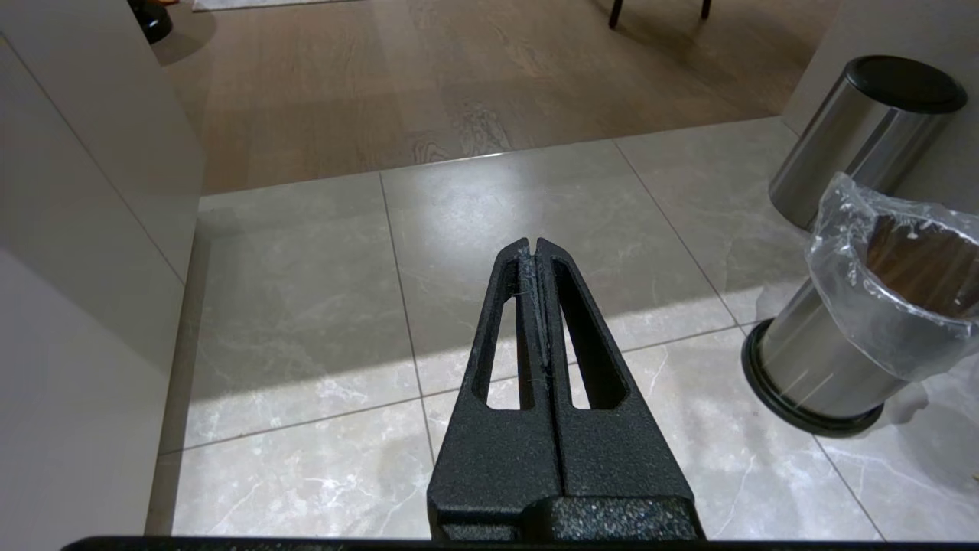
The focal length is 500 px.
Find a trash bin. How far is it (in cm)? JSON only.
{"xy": [892, 100], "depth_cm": 88.7}
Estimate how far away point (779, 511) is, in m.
0.725
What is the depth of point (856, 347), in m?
0.622
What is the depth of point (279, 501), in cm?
72.1
